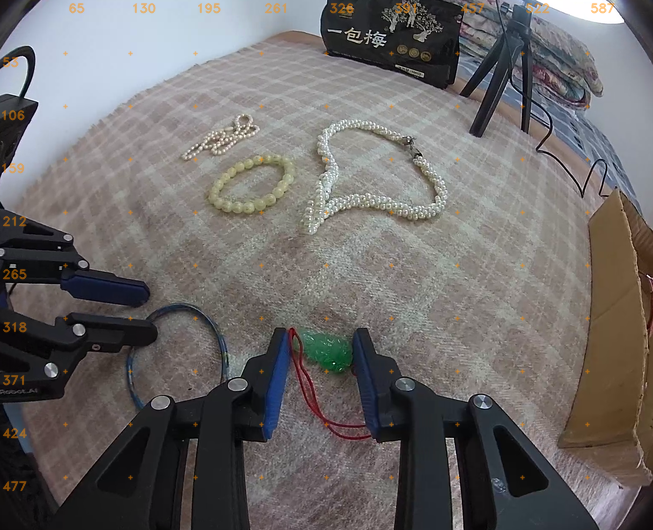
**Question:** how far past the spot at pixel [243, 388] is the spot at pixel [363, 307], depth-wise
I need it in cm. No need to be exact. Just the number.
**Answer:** 5

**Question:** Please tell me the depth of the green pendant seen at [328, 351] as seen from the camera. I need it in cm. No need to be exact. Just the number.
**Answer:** 12

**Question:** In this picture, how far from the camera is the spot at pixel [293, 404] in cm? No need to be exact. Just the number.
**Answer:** 10

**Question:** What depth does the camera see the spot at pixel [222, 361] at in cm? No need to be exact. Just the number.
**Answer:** 11

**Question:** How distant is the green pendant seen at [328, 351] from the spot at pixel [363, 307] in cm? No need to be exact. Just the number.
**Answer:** 3

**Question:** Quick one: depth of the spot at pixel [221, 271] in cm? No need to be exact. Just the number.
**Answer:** 14

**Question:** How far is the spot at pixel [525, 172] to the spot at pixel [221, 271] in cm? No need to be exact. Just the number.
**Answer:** 30

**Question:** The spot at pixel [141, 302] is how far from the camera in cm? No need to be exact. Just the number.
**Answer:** 13

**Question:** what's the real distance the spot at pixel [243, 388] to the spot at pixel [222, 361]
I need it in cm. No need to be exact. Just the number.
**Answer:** 5

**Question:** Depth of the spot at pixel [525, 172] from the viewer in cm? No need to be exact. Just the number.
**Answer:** 20

